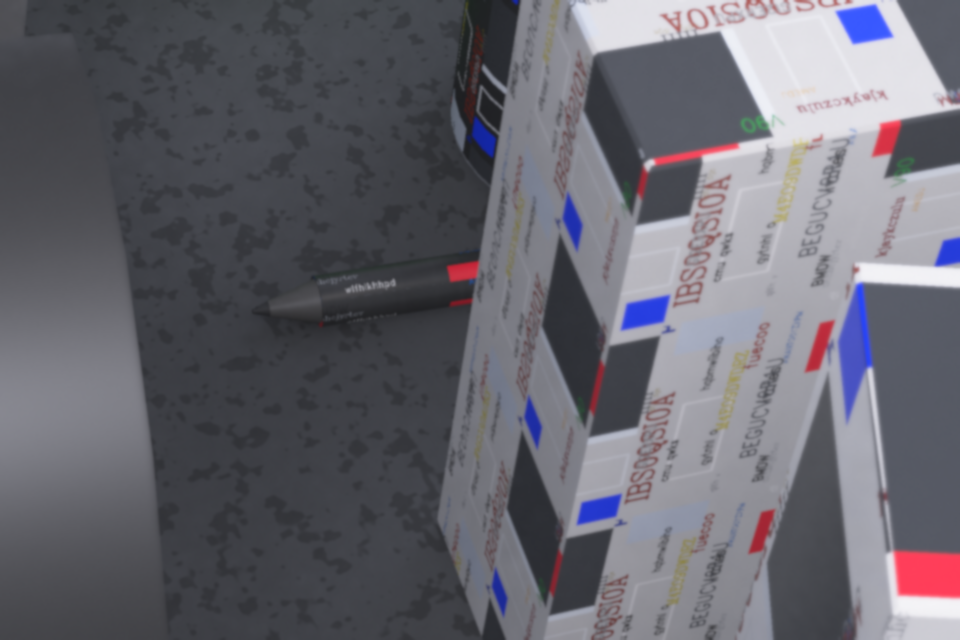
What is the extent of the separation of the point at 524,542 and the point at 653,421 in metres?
0.066

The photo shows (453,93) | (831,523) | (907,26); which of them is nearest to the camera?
(831,523)

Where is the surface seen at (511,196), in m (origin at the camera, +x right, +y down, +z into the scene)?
(0.006, -0.025, 0.602)

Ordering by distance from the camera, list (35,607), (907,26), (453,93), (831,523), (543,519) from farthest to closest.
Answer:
(453,93), (543,519), (907,26), (831,523), (35,607)

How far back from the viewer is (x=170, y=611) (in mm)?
687

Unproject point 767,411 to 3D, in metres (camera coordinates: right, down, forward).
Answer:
(0.057, 0.018, 0.597)

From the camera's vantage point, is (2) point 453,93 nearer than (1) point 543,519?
No

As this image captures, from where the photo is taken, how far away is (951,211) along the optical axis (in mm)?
562

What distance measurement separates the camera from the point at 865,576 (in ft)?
1.577

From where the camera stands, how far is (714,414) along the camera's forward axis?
0.591 meters

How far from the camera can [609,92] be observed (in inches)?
20.98

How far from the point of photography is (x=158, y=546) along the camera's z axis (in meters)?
0.299

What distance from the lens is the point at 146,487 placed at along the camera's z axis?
0.974 ft

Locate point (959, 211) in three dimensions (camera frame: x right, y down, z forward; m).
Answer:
(0.090, -0.020, 0.562)

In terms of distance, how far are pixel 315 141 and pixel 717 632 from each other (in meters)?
0.190

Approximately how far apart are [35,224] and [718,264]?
0.265m

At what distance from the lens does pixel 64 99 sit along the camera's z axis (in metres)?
0.313

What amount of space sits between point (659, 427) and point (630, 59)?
0.282 feet

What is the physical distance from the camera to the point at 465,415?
2.190 ft

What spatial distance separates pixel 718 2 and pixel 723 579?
5.93 inches

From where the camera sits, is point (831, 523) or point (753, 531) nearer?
point (831, 523)

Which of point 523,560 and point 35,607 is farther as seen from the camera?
point 523,560

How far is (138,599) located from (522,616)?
0.359m
